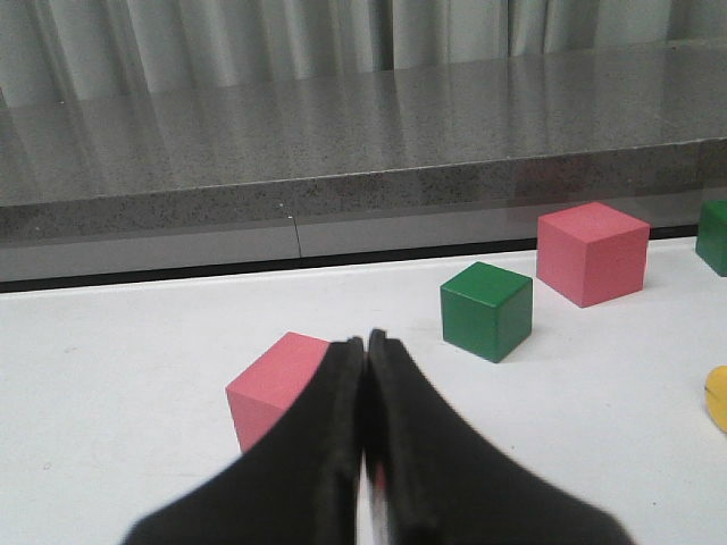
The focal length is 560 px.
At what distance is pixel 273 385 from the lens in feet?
1.027

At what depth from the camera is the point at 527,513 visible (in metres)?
0.061

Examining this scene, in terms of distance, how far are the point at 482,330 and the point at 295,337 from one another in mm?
136

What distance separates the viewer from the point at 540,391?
0.374 m

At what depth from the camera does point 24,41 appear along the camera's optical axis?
1.081 metres

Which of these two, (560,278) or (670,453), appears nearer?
(670,453)

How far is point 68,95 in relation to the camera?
1.138 m

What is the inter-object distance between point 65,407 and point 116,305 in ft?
0.461

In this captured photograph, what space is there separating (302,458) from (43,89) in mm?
1277

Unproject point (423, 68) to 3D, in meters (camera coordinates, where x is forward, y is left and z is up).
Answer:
(1.053, -0.110, 0.337)

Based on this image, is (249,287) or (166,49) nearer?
(249,287)

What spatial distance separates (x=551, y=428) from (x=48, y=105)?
3.759 feet

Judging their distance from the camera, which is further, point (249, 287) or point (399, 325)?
point (249, 287)

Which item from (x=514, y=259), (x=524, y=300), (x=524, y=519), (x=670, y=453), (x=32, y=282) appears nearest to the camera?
(x=524, y=519)

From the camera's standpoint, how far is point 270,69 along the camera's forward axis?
1.130 meters

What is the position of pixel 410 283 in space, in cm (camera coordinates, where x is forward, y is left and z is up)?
(51.8, -4.3, -3.3)

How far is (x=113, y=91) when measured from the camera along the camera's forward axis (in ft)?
3.693

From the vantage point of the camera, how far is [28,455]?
370 mm

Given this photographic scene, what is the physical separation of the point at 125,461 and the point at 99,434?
39 millimetres

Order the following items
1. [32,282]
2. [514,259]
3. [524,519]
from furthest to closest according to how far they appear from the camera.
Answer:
1. [32,282]
2. [514,259]
3. [524,519]

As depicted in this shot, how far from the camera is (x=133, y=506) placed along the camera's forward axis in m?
0.324

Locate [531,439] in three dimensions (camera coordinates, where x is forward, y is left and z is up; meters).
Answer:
(0.338, -0.100, -0.116)

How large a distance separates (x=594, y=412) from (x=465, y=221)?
237 millimetres
